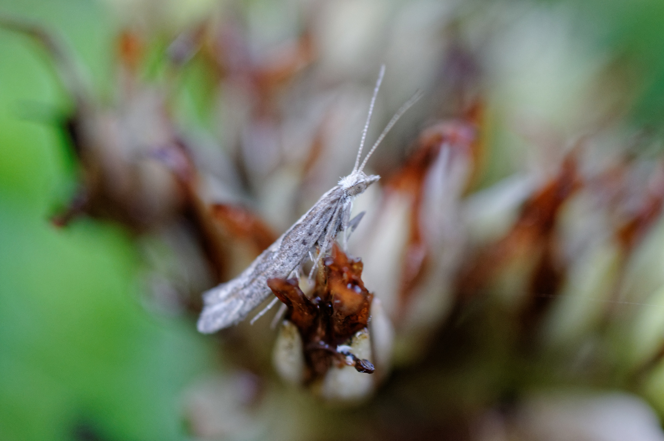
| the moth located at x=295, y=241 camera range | 3 cm |
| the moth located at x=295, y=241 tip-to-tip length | 1 cm |
